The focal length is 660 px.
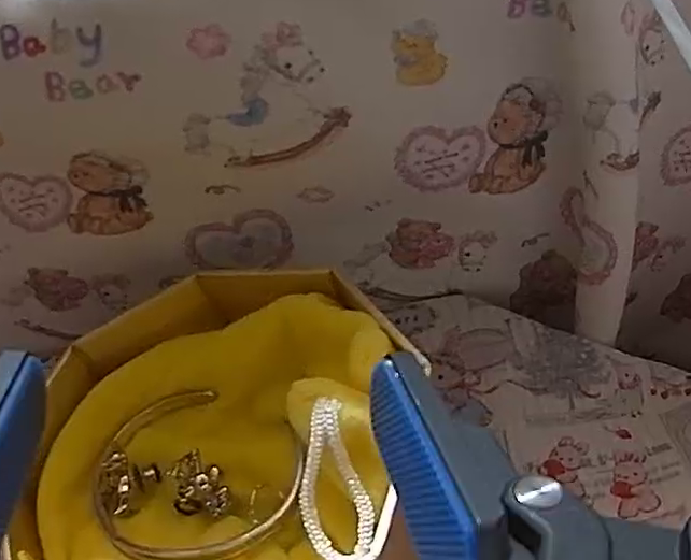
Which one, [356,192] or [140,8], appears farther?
[356,192]

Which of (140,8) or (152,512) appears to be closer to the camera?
(140,8)

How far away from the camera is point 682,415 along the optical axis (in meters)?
0.203

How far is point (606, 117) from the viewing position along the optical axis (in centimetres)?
16.9

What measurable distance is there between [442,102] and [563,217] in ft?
0.232

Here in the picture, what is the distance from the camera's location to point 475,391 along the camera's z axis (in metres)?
0.214

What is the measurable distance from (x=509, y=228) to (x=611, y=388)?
6.6cm

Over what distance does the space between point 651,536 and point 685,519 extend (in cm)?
11.8

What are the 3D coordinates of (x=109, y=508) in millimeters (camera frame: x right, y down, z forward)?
(-64, 68, 173)

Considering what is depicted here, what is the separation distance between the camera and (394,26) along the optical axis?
0.163m

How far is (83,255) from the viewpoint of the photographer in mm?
214

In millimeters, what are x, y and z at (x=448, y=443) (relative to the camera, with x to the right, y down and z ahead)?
(15, 24, 94)

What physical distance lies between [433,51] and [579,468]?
132mm

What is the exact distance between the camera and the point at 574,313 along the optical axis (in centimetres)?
23.0

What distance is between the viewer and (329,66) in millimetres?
166

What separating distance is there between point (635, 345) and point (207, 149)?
0.695ft

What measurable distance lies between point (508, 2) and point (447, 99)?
0.033 metres

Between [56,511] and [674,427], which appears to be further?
[674,427]

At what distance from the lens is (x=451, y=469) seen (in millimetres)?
88

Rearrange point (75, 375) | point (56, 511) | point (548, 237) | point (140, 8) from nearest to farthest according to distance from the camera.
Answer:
point (140, 8)
point (56, 511)
point (75, 375)
point (548, 237)

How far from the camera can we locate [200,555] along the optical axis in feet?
0.504

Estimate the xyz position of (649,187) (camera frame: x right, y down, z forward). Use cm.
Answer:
(10.8, -2.9, 21.4)

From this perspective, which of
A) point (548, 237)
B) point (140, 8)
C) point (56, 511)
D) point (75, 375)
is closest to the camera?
point (140, 8)
